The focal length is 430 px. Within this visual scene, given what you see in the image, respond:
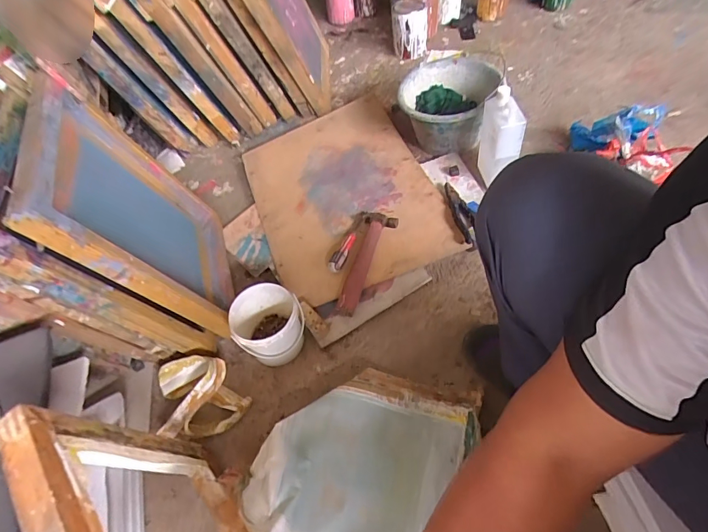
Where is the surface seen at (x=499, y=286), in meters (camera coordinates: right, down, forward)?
(0.139, 0.019, 0.409)

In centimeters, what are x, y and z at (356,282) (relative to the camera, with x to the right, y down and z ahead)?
(0.5, 3.4, 87.6)

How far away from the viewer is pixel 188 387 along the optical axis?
2.638ft

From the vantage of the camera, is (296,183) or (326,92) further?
(326,92)

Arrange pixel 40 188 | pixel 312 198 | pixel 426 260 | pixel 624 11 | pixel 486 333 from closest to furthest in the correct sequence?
pixel 40 188, pixel 486 333, pixel 426 260, pixel 312 198, pixel 624 11

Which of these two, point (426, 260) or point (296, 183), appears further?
point (296, 183)

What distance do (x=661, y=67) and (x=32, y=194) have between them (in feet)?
4.63

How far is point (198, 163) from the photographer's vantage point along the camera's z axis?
1.17 meters

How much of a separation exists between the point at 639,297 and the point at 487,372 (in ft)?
1.69

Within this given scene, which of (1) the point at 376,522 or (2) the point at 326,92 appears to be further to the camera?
(2) the point at 326,92

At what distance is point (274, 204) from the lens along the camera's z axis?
3.428 feet

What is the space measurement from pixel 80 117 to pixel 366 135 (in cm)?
63.2

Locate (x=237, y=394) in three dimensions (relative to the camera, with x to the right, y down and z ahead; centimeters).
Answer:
(-21.7, 24.0, 79.9)

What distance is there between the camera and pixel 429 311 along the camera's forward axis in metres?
0.85

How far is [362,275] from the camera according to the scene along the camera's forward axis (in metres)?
0.89

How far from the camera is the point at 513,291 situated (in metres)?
0.39

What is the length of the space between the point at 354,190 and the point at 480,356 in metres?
0.47

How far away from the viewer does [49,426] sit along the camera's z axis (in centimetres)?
46.6

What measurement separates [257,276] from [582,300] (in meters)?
0.72

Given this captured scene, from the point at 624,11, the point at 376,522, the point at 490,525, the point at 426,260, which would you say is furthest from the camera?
the point at 624,11

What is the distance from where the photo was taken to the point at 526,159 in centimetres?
39.5

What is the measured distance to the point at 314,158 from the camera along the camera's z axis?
3.666ft

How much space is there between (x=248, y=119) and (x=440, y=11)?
2.099 ft
